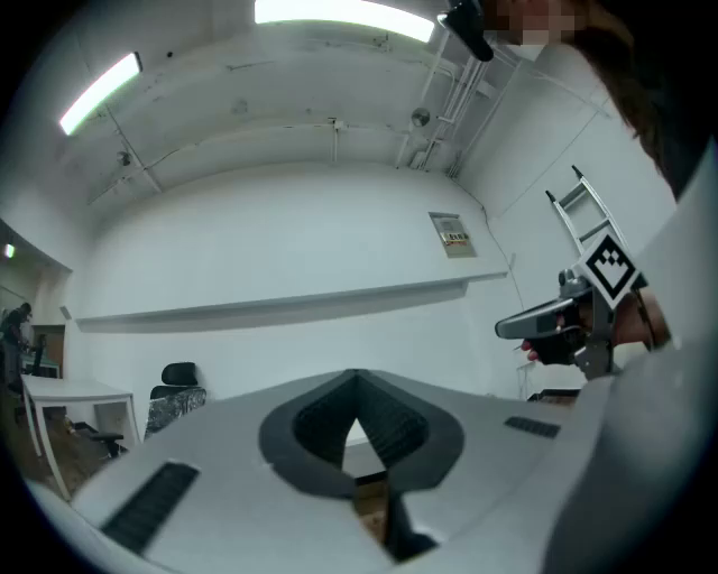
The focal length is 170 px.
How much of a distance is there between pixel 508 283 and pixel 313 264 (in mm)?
2023

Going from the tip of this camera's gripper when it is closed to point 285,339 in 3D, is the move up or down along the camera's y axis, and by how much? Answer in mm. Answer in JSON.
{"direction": "down", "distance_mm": 318}

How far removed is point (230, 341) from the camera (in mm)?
1039

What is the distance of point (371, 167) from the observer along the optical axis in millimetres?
1758

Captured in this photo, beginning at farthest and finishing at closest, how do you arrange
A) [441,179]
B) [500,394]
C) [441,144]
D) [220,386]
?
[441,179], [441,144], [500,394], [220,386]

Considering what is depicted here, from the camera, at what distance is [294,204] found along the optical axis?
1.367 meters

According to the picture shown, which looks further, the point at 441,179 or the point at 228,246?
the point at 441,179

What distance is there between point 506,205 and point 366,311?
198.7cm

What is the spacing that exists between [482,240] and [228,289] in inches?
96.34

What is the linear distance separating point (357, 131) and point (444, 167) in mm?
1365

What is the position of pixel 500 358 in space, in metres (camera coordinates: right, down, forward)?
(1.291, 0.647, 1.201)

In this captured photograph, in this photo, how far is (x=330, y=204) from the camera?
1423 millimetres

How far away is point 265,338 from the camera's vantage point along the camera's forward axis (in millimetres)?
1098

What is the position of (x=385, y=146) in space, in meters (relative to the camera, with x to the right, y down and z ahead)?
(0.318, -1.670, 1.648)

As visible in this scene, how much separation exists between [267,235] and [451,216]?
1879 mm

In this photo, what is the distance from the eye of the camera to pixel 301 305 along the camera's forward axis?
1224 millimetres

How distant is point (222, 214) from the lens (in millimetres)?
1225

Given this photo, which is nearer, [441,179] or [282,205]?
[282,205]

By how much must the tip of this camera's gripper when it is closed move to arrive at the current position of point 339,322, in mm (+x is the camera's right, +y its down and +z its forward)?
(-149, 207, 1116)

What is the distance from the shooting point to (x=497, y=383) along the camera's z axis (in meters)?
1.169

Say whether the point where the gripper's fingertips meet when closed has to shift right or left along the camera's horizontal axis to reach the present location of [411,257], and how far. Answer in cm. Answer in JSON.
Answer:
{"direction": "right", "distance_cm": 42.6}

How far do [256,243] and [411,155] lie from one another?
2.092 metres

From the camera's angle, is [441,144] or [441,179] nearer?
[441,144]

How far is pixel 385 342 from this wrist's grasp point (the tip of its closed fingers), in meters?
1.189

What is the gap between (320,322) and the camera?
1.203m

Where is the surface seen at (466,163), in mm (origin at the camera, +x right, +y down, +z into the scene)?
(1519, -1757, 1832)

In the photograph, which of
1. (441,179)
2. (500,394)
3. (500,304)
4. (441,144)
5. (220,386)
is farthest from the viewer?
(441,179)
